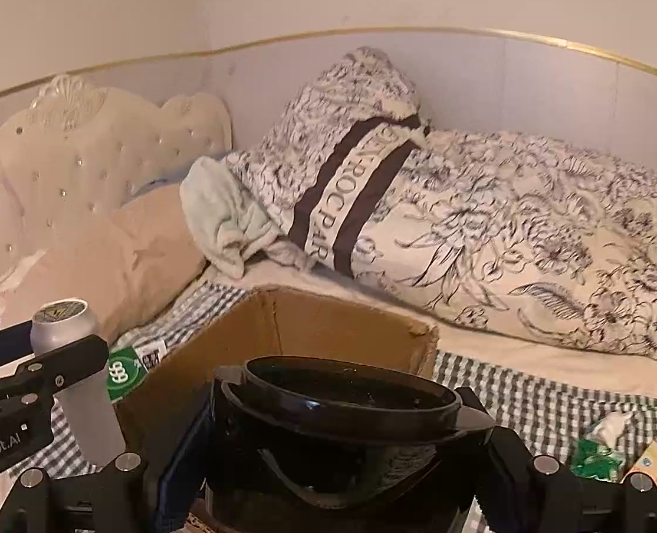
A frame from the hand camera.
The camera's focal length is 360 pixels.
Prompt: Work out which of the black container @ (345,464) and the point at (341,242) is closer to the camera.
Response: the black container @ (345,464)

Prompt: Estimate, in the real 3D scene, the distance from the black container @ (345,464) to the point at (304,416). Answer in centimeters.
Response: around 1.5 cm

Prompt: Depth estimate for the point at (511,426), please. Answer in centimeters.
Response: around 39.0 cm

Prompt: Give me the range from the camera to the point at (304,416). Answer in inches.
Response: around 3.1 in

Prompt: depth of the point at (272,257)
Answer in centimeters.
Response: around 80.2 cm

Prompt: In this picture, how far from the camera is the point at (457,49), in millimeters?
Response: around 1030 mm

